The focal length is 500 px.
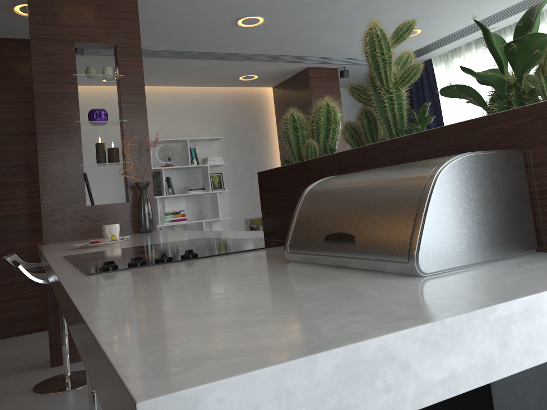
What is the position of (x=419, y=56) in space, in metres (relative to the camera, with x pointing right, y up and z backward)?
(1.90, 1.92, -6.28)

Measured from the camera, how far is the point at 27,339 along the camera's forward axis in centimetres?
405

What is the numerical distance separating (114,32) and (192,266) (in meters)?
2.94

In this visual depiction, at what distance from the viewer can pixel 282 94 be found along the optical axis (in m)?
6.89

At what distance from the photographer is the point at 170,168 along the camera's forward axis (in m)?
6.27

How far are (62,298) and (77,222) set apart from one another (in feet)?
8.20

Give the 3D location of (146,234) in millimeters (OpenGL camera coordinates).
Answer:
(-769, -176, -3030)

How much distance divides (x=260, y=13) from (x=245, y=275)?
12.9 ft

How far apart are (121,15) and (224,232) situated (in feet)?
6.94

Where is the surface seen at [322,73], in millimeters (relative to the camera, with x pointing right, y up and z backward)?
(639, 1714, -6310)

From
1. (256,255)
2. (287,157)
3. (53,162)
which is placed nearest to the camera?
(256,255)

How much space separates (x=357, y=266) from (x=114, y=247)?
1.49 meters

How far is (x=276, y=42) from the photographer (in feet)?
16.8

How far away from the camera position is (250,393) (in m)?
0.33

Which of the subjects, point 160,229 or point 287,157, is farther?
point 287,157

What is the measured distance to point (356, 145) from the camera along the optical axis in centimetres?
114

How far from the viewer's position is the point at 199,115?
22.2ft

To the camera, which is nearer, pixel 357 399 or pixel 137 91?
pixel 357 399

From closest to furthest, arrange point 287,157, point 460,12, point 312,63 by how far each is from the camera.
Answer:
1. point 460,12
2. point 312,63
3. point 287,157

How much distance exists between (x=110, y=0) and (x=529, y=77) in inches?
132

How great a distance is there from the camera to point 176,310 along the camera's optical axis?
562 millimetres

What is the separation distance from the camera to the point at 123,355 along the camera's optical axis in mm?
403

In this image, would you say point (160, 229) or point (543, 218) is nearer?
point (543, 218)
